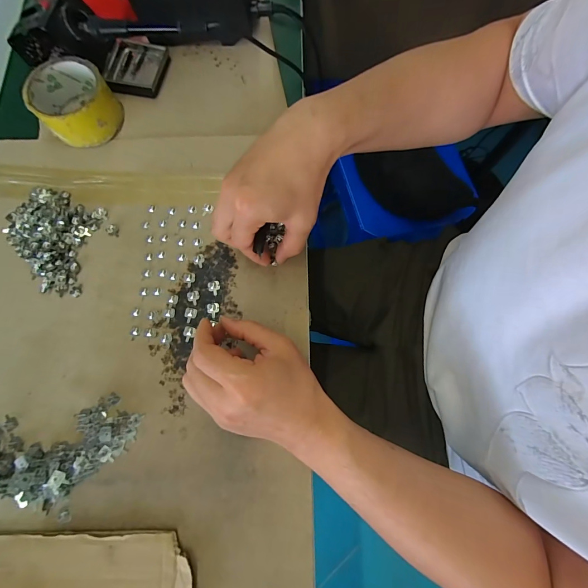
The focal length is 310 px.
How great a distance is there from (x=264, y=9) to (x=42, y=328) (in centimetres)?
46.8

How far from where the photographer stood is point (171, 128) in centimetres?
39.1

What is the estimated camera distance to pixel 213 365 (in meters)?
0.244

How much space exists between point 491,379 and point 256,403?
9.05 inches

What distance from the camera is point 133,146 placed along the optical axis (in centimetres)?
38.8

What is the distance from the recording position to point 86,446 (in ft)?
0.982

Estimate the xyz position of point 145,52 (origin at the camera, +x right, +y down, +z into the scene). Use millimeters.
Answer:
(-196, -319, 413)

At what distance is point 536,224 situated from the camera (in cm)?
24.7

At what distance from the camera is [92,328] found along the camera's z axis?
333mm

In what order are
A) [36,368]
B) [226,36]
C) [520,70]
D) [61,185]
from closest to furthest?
[520,70], [36,368], [61,185], [226,36]

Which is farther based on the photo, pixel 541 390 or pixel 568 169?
pixel 541 390

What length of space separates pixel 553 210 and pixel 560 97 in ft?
0.341

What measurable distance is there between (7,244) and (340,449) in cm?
41.9

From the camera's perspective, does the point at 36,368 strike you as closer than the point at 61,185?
Yes

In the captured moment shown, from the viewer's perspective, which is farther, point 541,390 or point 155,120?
point 155,120

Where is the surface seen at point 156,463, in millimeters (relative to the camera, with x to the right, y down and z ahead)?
(-133, 165, 302)

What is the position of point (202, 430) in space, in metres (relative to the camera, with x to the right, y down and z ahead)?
(-0.091, 0.137, 0.311)

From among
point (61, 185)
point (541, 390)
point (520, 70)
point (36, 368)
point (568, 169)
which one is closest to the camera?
point (568, 169)

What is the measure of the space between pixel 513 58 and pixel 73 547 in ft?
1.945

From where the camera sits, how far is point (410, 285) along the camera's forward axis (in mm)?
445

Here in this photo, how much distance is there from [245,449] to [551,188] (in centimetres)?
34.5

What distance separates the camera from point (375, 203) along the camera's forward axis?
66.7 cm

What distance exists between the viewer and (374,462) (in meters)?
0.261
